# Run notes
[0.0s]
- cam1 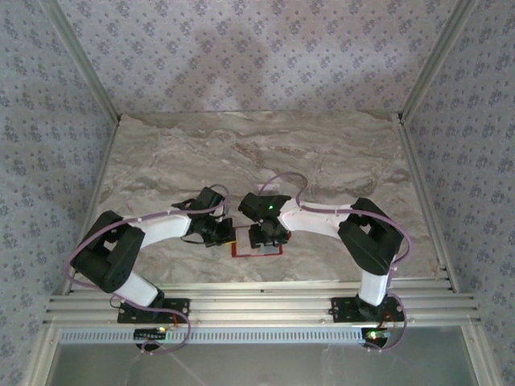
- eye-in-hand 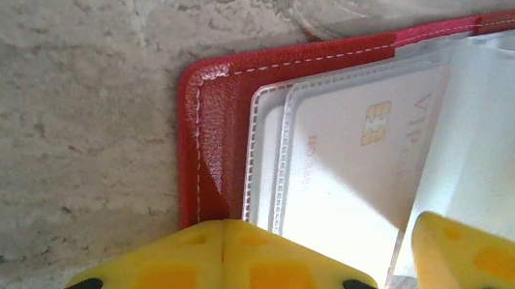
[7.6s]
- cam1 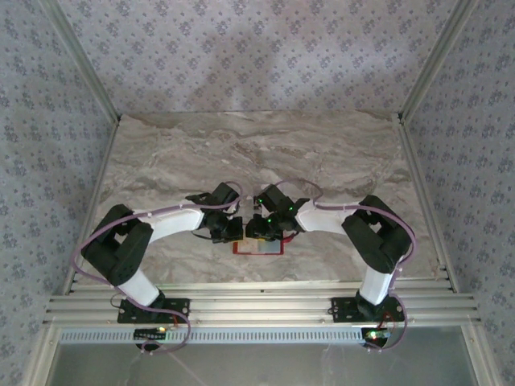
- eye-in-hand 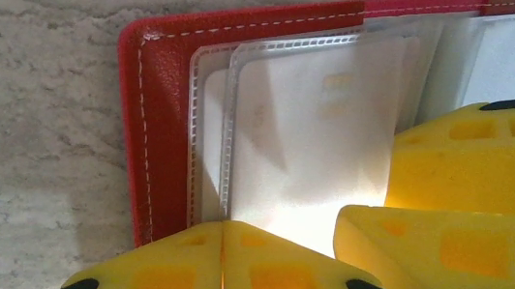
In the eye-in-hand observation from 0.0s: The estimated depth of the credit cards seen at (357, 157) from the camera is 105 millimeters.
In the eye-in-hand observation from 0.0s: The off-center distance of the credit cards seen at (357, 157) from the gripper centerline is 38 millimeters to the right.
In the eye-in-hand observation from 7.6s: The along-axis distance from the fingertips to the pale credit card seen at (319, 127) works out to 12 millimeters.
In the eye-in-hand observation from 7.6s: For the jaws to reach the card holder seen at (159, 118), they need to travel 13 millimeters to the left, 35 millimeters up and 2 millimeters back.
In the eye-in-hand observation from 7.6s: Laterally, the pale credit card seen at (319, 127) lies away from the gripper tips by 24 millimeters to the right.
